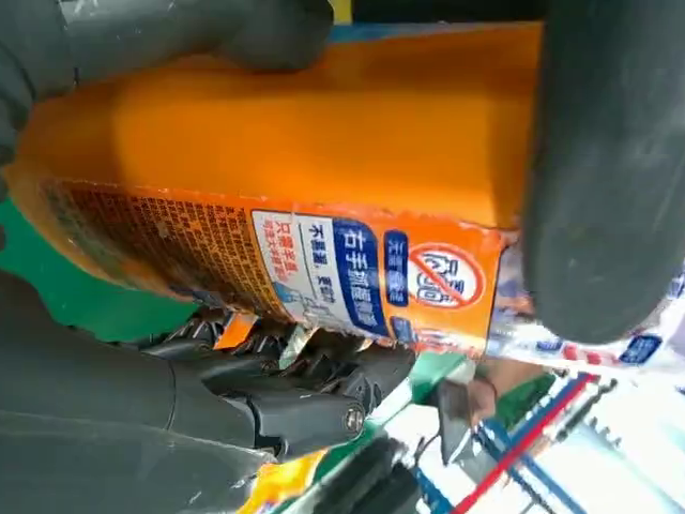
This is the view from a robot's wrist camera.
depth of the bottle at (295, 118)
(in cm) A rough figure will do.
Somewhere near 10 cm.
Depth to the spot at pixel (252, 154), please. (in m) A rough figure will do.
Close to 0.10 m.
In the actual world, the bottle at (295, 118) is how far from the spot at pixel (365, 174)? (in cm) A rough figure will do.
approx 2 cm
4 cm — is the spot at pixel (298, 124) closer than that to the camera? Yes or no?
no
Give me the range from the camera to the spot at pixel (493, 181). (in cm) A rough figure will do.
About 9 cm from the camera.
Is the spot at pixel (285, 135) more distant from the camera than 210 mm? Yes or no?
no
